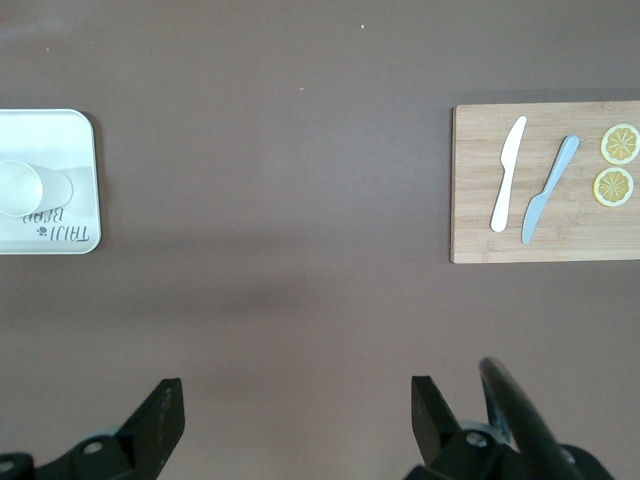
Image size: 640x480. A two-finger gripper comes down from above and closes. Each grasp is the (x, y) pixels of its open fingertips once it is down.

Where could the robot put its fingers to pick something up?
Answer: [[48, 159], [52, 218]]

